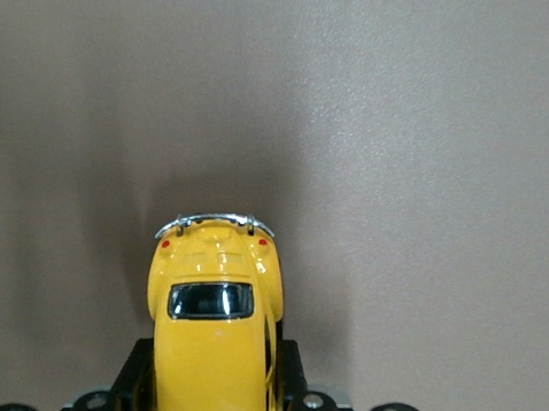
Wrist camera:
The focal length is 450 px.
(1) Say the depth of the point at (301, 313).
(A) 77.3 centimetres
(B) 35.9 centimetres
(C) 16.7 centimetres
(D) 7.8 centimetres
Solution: (C)
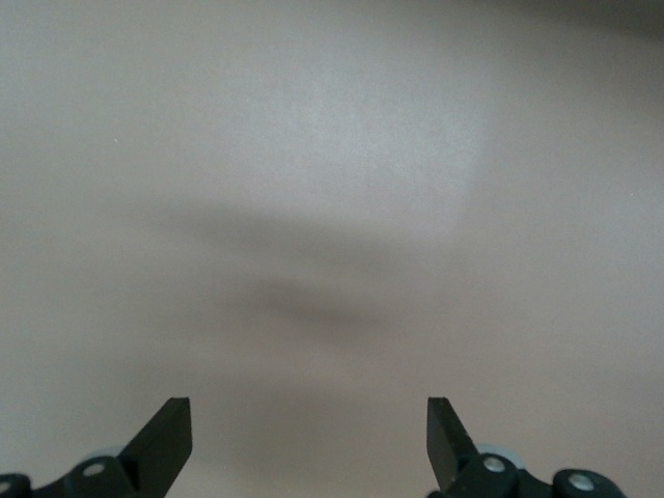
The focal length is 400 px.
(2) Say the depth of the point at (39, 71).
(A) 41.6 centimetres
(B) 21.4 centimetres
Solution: (A)
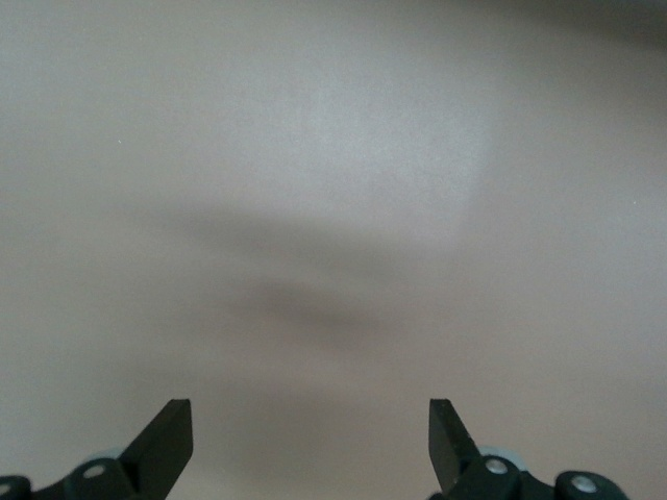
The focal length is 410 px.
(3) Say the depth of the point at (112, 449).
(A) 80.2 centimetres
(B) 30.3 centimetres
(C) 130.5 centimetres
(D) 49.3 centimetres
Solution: (D)
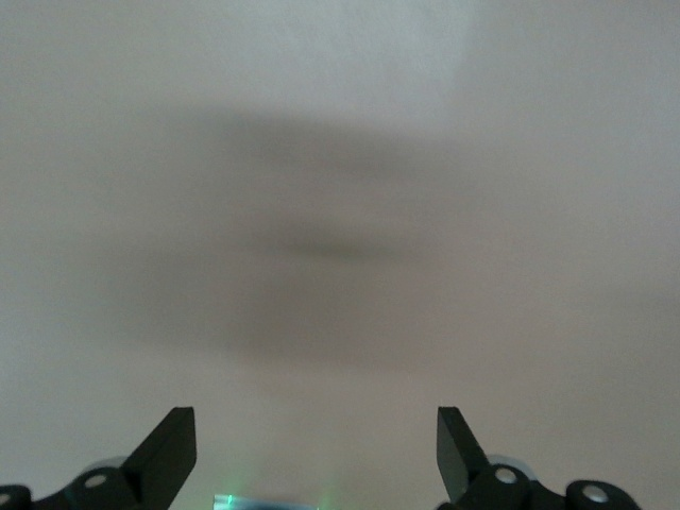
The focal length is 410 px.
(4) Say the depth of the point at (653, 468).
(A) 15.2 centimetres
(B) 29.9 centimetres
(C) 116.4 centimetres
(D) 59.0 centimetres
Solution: (D)
